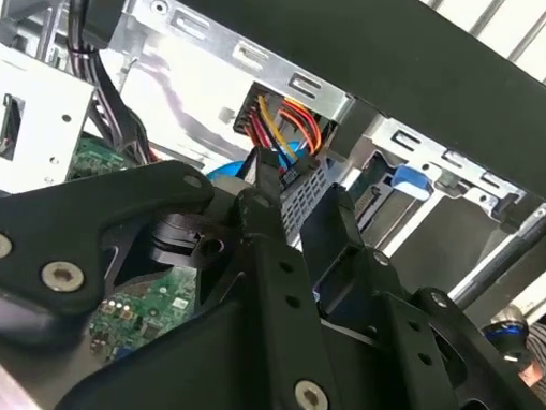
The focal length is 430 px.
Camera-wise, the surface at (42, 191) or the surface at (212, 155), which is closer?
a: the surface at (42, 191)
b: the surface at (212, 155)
a
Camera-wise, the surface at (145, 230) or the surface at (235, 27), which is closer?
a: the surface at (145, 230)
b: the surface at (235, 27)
a
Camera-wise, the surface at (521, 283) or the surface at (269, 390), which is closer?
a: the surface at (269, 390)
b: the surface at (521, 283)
a
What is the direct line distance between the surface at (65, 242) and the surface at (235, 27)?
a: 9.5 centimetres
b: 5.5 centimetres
a
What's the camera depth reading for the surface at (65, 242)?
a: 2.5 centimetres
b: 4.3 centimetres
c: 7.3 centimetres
c
